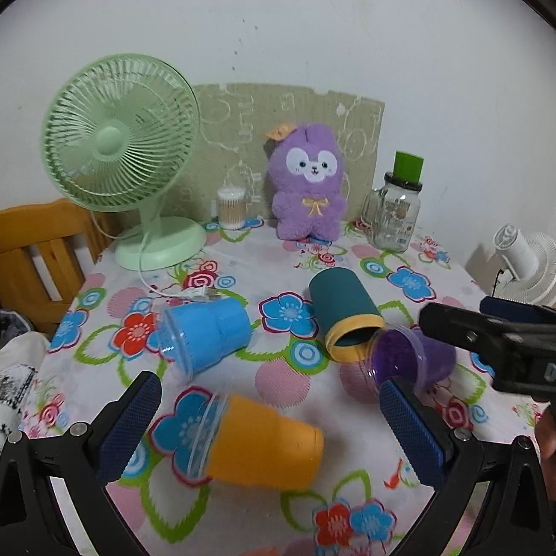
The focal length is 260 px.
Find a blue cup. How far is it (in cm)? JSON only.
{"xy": [198, 335], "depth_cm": 21.7}
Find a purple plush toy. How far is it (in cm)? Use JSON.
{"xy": [307, 164], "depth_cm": 40.3}
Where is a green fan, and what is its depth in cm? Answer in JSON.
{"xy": [119, 130], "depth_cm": 21.4}
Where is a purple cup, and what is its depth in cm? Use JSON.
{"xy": [400, 350], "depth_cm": 22.2}
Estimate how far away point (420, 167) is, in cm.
35.5
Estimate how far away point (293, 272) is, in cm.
39.1
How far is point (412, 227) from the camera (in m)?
0.415
